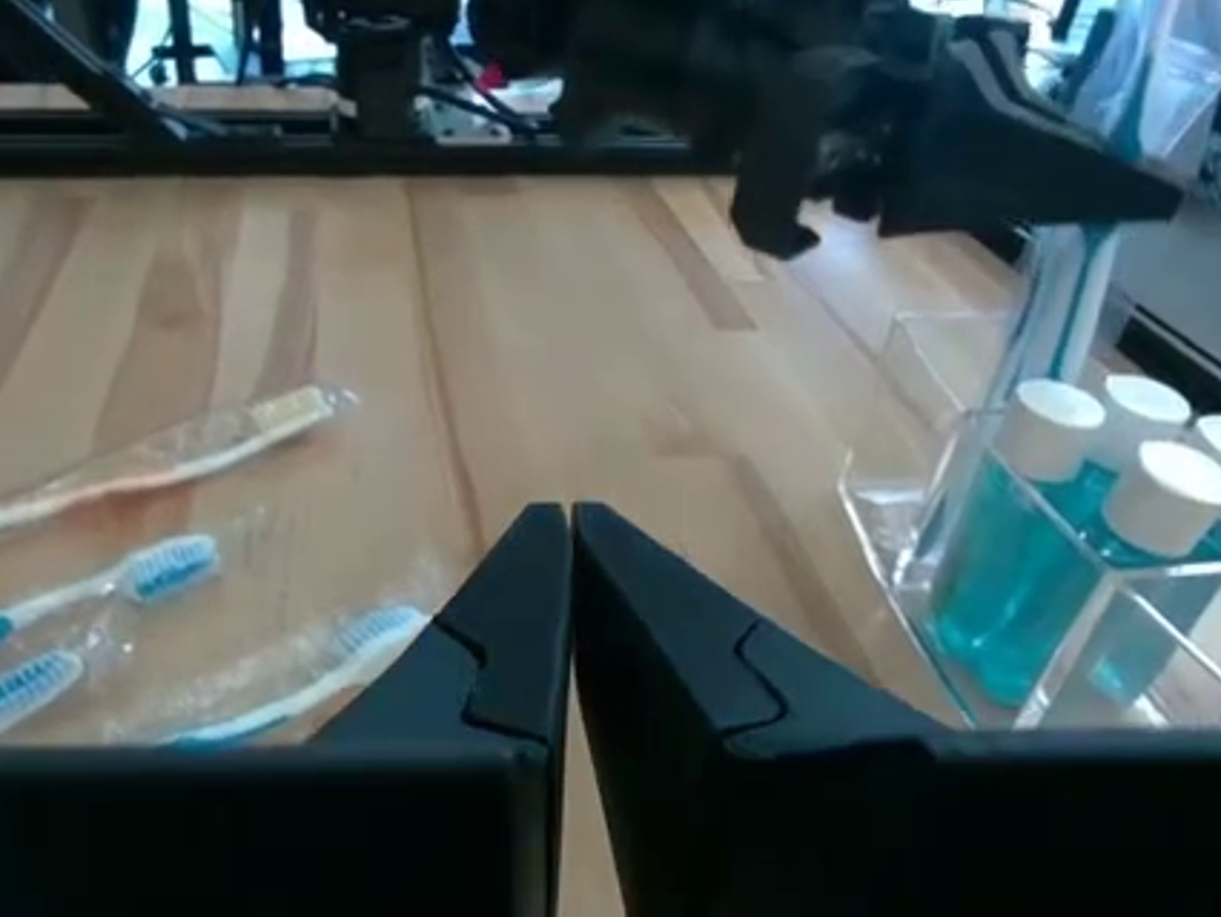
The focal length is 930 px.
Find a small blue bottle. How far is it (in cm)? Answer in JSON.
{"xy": [1007, 545], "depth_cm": 27.1}
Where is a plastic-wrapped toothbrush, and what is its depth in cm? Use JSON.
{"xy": [376, 634], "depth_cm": 28.9}
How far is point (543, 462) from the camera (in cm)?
36.7
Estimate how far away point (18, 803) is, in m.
0.03
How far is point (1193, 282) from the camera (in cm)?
241.9
